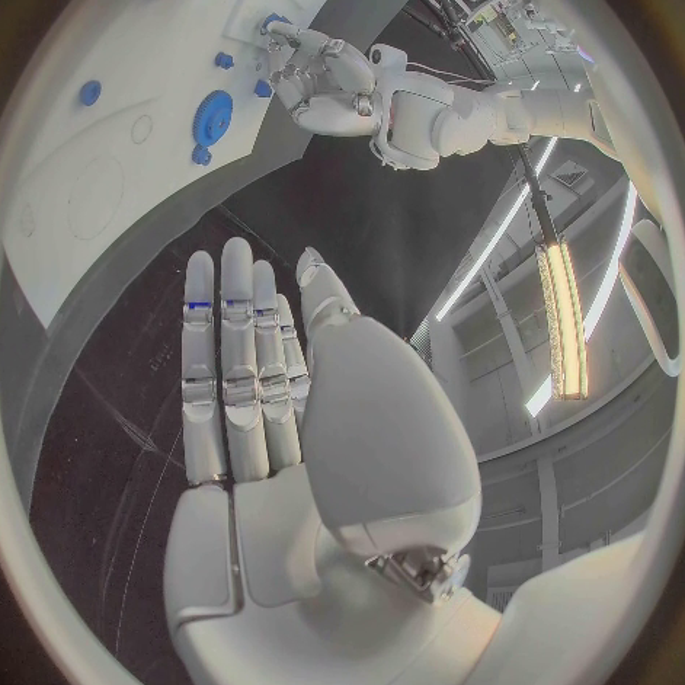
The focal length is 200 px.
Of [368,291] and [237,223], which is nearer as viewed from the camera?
[237,223]

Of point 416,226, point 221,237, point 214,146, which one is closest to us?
point 214,146

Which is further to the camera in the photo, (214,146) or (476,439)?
(476,439)

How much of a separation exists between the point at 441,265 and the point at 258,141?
4.125 feet

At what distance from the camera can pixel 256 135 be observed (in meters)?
0.266

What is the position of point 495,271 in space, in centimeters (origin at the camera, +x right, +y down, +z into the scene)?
(240.7, -89.3, 248.0)

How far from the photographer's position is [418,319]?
144.7cm

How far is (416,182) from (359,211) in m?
0.353

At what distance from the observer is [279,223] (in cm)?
93.3

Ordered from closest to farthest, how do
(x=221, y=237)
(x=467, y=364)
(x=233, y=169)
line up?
(x=233, y=169) → (x=221, y=237) → (x=467, y=364)

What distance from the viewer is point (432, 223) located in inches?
41.34

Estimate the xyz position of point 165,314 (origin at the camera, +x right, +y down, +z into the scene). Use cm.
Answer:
(-67.6, -8.6, 56.1)

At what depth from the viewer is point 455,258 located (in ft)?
3.925

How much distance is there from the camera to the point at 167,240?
211mm

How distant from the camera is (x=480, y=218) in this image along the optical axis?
1054 mm

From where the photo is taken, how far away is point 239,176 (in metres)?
0.314

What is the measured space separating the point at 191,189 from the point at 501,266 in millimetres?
3624

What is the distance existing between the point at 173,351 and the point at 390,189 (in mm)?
1171

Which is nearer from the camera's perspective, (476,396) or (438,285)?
(438,285)

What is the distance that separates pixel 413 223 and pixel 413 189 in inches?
6.32

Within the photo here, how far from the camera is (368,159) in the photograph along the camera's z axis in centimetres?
82.1

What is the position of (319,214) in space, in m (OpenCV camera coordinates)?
(-0.119, -0.541, 0.948)

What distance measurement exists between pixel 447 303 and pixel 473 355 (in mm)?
798
